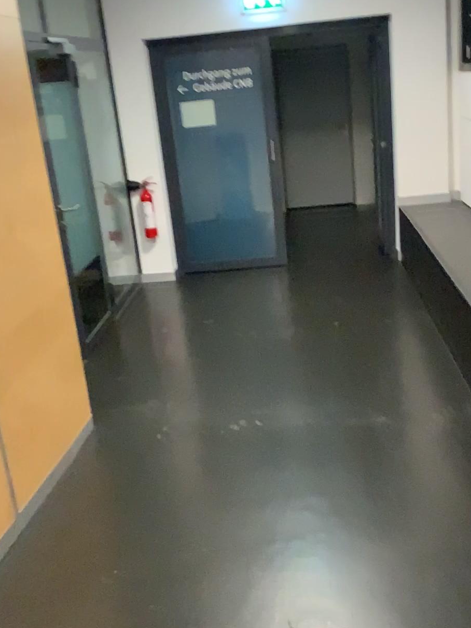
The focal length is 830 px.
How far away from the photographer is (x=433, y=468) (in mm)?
3450

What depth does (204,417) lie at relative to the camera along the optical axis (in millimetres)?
4347

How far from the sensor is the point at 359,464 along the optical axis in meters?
3.59

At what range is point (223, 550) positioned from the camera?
2975 millimetres

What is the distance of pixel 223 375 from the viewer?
4.99 m

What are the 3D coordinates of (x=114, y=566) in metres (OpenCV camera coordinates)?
(-0.44, 0.91, 2.96)

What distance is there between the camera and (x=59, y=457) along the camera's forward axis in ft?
12.8

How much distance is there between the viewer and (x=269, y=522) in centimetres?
314

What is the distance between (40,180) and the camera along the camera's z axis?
13.1 ft

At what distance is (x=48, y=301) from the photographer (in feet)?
12.9

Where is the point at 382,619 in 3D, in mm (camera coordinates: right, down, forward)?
(441, 917, 2424)
